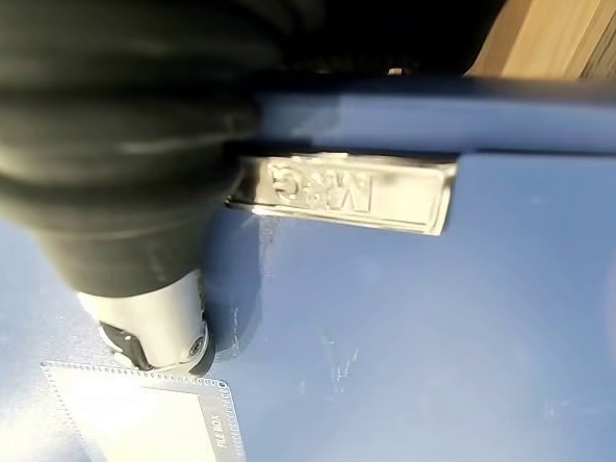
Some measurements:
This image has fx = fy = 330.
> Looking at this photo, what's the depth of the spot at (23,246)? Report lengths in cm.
The depth is 9.6 centimeters.
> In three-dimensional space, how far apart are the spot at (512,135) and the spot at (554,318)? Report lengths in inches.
The distance is about 2.0 inches.
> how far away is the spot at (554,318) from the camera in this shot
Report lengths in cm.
I'd estimate 8.8 centimeters.
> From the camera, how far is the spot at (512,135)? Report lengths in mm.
The camera is 71 millimeters from the spot at (512,135).
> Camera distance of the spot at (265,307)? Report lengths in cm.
It's 9.9 centimeters away.
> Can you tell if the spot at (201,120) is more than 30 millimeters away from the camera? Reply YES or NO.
YES.
